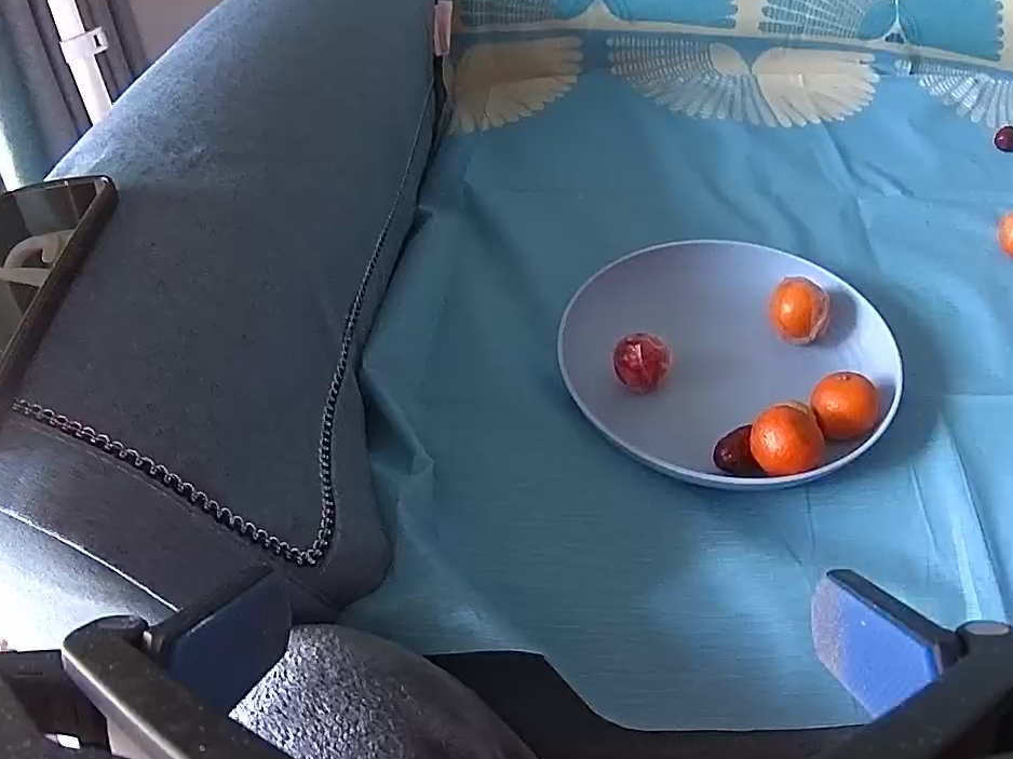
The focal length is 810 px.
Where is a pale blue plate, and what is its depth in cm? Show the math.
Position in the image: (701, 297)
Edges: (559, 364), (901, 364)
Size in the image = 901 - 559 = 342 px
Physical size ≈ 19.8 cm
Distance = focal length · physical size / size in the image = 810 · 19.8 / 342 = 46.9 cm
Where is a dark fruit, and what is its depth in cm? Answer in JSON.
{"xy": [731, 458], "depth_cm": 39.7}
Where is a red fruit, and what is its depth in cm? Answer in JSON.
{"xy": [642, 355], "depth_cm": 43.9}
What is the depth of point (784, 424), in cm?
37.9
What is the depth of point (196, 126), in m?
0.393
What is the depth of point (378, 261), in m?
0.508
